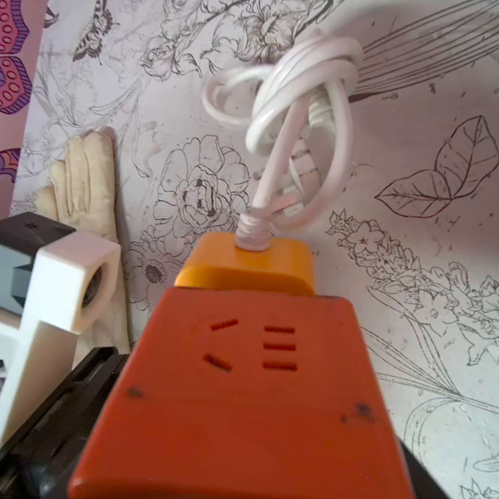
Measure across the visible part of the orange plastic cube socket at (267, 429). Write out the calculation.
Real size ≈ 5.6 cm
Edges: (94, 429), (392, 429)
Apparent size = 392 - 94 = 298 px
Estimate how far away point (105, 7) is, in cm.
42.1
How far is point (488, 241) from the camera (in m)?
0.192
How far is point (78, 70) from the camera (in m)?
0.448
